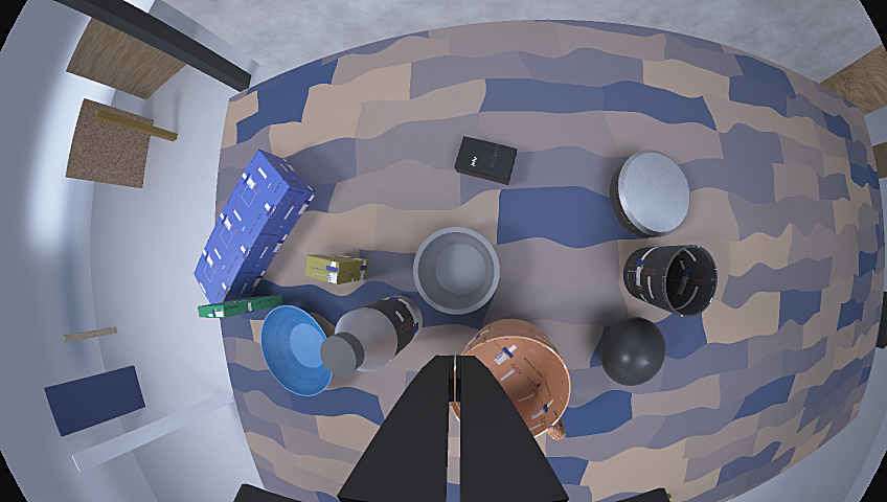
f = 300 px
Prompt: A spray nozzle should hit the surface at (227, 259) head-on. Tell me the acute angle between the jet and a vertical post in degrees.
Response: 0

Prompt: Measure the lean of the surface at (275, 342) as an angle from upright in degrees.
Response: 45

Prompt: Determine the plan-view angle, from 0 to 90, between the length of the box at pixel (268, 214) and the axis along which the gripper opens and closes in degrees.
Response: 48

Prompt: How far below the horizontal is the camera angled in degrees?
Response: 78

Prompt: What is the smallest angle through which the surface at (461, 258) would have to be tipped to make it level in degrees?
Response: 0

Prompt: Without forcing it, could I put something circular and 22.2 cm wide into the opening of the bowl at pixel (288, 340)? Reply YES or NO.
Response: NO

